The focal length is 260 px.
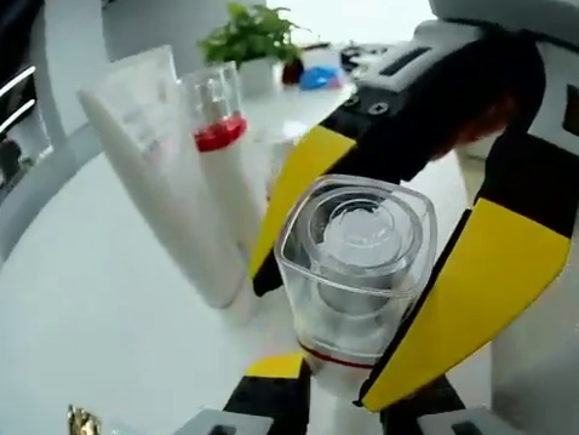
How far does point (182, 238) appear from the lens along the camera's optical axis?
0.400ft

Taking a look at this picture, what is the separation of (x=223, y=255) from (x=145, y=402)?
0.142 meters

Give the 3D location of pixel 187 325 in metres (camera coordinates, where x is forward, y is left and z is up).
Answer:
(0.192, 0.090, -0.087)

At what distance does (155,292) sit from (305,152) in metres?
0.225

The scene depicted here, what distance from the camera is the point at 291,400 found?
0.068m

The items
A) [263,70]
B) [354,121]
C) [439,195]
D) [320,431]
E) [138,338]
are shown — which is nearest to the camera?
[354,121]

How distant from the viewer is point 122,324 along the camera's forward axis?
0.661 feet

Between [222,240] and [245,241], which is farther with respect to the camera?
[245,241]

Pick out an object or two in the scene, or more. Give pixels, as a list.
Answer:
- white table [80,308]

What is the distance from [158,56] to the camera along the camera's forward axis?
9.5 cm

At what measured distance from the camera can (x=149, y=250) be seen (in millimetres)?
278

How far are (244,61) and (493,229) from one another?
888mm

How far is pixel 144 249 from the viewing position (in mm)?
282

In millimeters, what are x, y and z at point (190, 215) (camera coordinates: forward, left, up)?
(124, 50, 2)

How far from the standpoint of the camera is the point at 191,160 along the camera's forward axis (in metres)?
0.127

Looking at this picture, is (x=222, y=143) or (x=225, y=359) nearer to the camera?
(x=222, y=143)

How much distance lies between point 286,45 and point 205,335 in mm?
884

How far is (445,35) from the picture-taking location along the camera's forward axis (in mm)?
69
